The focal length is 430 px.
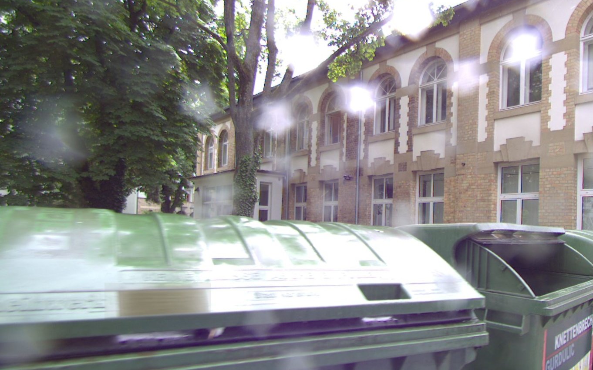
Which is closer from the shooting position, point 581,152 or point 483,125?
point 581,152

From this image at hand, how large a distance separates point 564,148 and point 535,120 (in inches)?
43.2

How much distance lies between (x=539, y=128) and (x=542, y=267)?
9.16 m

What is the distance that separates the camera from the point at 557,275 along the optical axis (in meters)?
2.38

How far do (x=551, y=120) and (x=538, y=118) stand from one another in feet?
1.18

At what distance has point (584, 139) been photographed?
9098 mm

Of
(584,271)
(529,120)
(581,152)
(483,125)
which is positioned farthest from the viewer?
(483,125)

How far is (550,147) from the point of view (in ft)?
32.2

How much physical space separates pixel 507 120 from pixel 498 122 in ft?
0.85

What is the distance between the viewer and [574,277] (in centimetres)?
229

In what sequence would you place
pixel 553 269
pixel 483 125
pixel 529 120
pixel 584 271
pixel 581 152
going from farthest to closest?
pixel 483 125, pixel 529 120, pixel 581 152, pixel 553 269, pixel 584 271

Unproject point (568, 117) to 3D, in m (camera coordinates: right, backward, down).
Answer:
(6.84, -9.48, -1.57)

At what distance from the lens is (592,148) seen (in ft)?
29.9

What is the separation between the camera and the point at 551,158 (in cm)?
974

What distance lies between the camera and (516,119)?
10670 mm

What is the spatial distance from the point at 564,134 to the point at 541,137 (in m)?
0.54

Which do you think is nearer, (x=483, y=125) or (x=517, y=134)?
(x=517, y=134)

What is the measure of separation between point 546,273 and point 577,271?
175 mm

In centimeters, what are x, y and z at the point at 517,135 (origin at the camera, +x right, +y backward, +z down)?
(611, -1047, -124)

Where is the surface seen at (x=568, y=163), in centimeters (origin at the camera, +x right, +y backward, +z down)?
(681, -938, -52)

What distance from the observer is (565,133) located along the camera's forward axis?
9.51 meters

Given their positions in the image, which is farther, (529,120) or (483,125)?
(483,125)

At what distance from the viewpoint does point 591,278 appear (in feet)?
7.56
